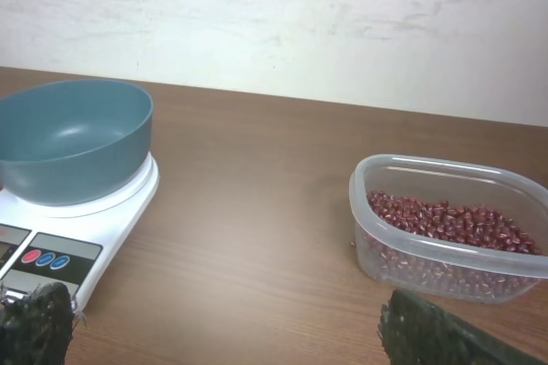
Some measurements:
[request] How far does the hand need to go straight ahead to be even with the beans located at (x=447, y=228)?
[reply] About 170 mm.
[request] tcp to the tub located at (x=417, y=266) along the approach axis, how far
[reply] About 129 mm.
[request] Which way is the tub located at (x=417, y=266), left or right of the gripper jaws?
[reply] Right.
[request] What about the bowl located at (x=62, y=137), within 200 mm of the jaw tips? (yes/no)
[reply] No.
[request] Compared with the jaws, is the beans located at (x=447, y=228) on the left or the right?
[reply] Right.
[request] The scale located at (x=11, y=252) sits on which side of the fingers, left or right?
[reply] Left.
